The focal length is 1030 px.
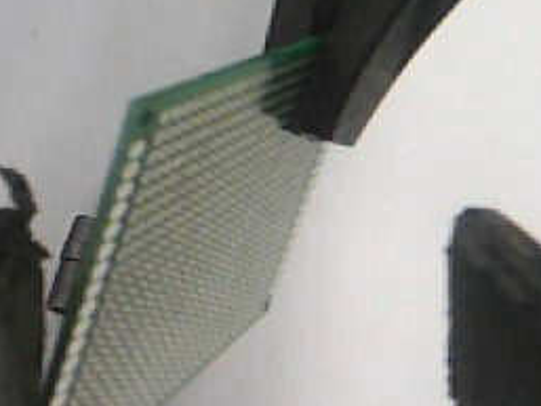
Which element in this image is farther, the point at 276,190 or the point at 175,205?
the point at 276,190

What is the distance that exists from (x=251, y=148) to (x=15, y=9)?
14.15 inches

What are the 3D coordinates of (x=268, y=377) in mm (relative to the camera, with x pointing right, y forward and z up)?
(-1, 389, -62)

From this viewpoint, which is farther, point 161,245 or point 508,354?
point 161,245

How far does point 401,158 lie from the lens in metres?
0.422

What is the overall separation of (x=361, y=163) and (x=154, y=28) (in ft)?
0.387

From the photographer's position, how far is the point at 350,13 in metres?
0.154

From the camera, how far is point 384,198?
41.4 cm

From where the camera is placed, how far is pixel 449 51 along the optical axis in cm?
44.2

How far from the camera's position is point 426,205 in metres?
0.412

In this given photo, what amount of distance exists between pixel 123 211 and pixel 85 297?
1.1 cm

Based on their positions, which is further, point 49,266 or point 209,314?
point 49,266

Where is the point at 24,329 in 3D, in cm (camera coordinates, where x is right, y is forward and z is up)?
(-2.7, 11.5, -1.4)

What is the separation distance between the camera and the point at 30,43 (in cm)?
47.0

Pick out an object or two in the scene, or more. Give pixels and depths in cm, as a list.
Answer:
- board [177,282]: 14.8 cm

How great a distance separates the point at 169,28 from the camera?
465 millimetres

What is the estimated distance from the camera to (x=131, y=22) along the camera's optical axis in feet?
1.540

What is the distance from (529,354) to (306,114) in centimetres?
7.1
